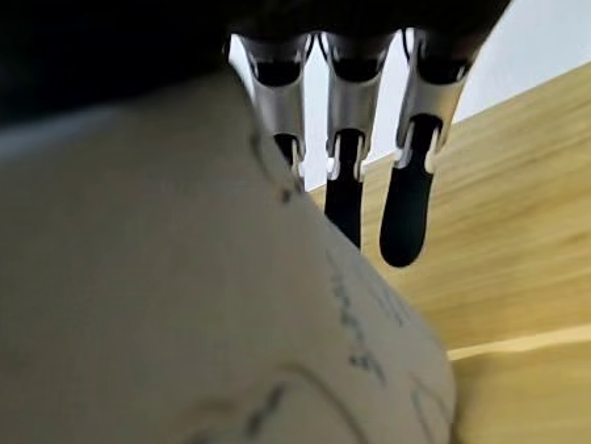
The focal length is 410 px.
Out of the point at (275, 301) and the point at (275, 87), the one further from the camera is the point at (275, 87).
The point at (581, 355) lies at roughly 0.066 m from the camera.
From the lens, the point at (74, 319) is about 0.041 m away.
The point at (196, 364) appears at a camera distance of 0.047 m.
